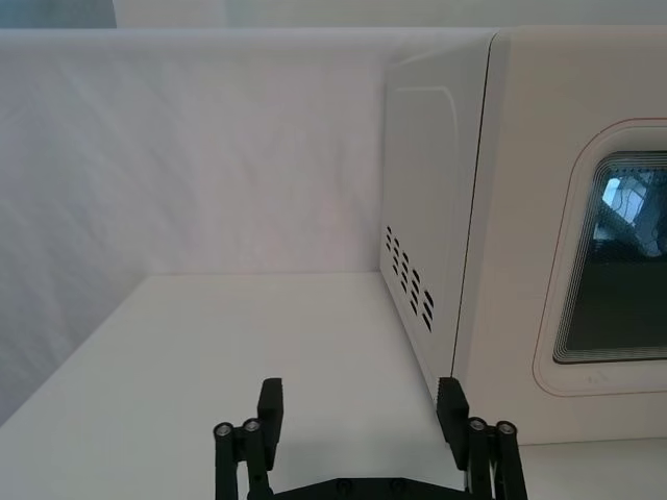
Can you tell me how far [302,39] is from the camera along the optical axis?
17.26 inches

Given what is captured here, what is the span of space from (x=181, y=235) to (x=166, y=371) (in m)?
0.208

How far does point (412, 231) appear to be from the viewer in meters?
0.348

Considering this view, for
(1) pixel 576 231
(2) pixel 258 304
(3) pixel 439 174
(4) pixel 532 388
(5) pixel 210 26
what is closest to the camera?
(1) pixel 576 231

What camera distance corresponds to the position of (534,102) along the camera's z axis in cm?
17.8

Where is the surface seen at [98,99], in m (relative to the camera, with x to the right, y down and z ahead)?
(-0.260, -0.164, 0.447)

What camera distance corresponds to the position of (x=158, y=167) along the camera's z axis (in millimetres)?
479

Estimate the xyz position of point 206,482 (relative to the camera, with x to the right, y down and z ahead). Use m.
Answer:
(-0.080, 0.143, 0.251)

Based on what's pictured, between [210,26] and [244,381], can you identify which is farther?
[210,26]

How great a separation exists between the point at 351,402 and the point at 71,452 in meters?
0.192

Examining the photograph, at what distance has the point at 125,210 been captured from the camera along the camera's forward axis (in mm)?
493

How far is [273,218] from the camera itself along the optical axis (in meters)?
0.511

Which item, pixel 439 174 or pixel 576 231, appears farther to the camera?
pixel 439 174

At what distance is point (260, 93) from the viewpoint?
17.95 inches

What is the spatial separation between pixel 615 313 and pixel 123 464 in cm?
31.2

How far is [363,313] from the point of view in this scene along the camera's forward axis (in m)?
0.445

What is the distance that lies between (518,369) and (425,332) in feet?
0.274

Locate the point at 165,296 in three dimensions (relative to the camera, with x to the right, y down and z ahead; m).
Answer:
(-0.196, 0.053, 0.470)

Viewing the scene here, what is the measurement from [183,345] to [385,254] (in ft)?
0.785

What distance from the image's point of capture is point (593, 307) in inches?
8.99

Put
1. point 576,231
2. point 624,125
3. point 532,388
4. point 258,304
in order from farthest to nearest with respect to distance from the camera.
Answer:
point 258,304 → point 532,388 → point 576,231 → point 624,125

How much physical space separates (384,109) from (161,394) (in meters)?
0.362

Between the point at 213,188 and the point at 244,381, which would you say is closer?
the point at 244,381
